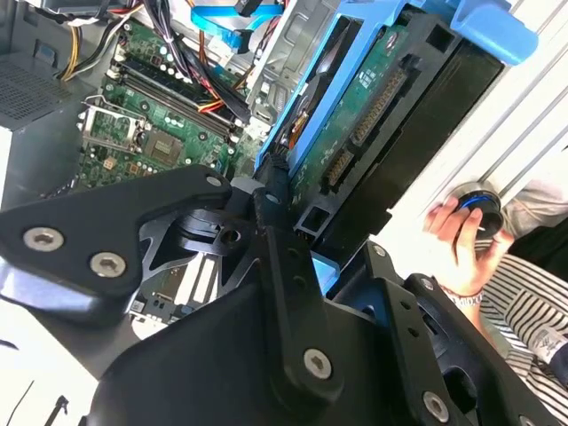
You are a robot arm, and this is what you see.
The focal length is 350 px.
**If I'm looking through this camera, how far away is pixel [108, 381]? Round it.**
5 cm.

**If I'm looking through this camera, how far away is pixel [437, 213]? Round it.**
48 cm.

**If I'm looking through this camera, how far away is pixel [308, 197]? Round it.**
12 cm.

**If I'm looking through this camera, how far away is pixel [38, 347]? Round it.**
6 cm.

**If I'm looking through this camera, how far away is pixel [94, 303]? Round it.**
6 cm.

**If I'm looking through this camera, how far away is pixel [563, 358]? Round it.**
60 cm.

